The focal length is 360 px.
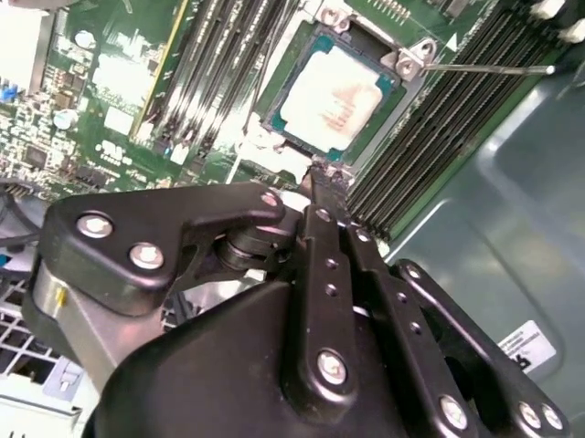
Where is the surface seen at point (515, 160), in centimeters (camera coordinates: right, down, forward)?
(11.8, -3.0, 18.9)

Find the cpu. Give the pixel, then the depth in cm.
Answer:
[331, 91], 18.5 cm

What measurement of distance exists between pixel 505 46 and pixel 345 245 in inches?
5.61

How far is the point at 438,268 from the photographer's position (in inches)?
7.96

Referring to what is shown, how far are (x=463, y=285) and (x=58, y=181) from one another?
0.238 metres

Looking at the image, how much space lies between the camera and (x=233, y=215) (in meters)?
0.099

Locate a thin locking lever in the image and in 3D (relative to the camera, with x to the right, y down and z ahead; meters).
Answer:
[484, 68], at (0.077, -0.059, 0.142)

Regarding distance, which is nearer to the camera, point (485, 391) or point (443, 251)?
point (485, 391)

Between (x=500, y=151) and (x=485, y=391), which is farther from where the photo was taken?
(x=500, y=151)

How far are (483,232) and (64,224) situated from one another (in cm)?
18.4

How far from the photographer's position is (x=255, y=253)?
11.1 centimetres

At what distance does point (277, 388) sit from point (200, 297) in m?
0.243

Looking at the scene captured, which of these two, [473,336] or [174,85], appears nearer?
[473,336]

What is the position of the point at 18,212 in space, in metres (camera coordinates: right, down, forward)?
(-0.173, -0.003, 0.228)

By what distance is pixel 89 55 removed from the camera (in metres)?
0.181

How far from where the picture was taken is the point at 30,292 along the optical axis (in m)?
0.077

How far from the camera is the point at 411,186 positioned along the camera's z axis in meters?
0.224

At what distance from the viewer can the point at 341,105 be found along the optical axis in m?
0.189

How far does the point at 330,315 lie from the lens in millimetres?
74
